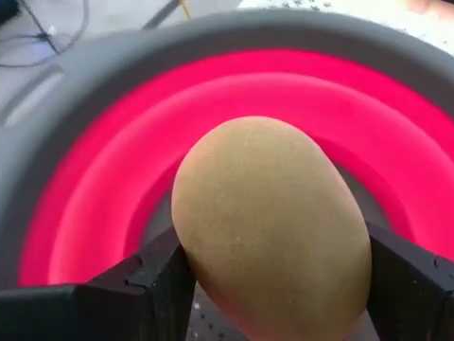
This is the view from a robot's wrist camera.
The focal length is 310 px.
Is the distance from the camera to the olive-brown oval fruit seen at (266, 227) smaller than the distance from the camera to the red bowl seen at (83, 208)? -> yes
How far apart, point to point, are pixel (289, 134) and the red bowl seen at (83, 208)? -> 3.9 inches
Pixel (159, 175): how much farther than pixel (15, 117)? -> 1.2 inches
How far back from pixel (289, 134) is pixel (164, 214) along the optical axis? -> 3.6 inches
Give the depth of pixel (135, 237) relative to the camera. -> 6.1 inches
